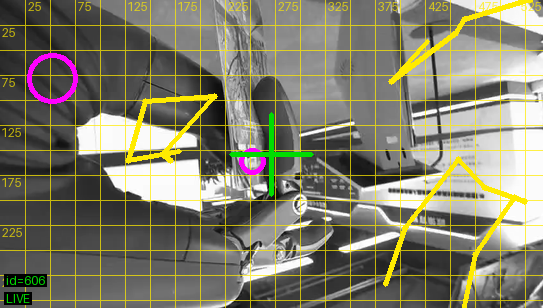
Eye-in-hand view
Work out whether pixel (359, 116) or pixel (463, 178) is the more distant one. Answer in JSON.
{"value": "pixel (463, 178)"}

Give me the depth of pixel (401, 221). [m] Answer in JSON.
{"value_m": 5.89}

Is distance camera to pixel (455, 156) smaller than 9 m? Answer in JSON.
{"value": true}

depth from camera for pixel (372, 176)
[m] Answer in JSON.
{"value_m": 1.13}

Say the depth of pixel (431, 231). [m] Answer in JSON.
{"value_m": 5.33}

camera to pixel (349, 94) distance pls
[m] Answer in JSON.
{"value_m": 1.31}

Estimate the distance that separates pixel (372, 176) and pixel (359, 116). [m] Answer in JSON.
{"value_m": 0.29}

